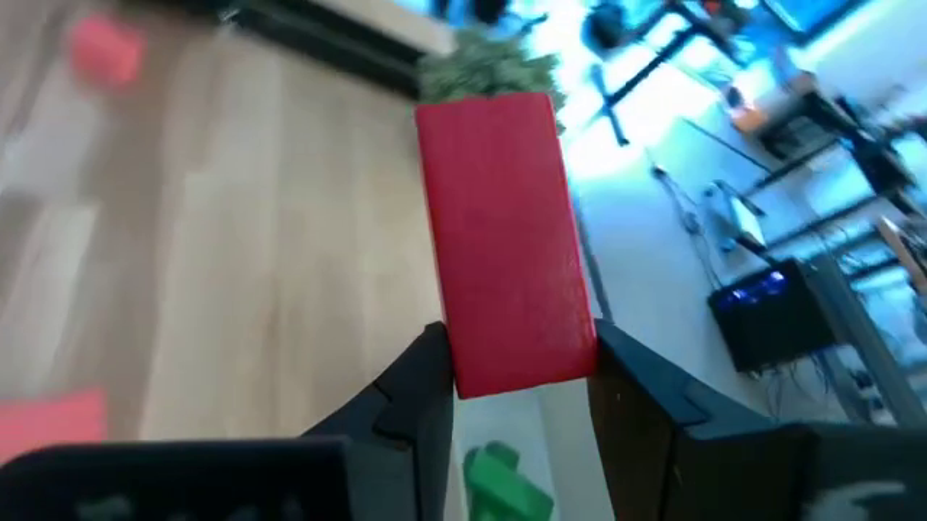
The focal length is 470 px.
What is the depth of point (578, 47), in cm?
353.9
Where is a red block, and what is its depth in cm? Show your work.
Pixel: (503, 226)
Opposite edges: (482, 99), (530, 387)
Size in the image = √((530 - 482)² + (387 - 99)²) = 292 px
True size ≈ 6.0 cm
Distance = focal length × true size / size in the image = 470 × 6.0 / 292 = 9.7 cm
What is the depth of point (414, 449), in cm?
6.8
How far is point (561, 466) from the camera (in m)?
0.414
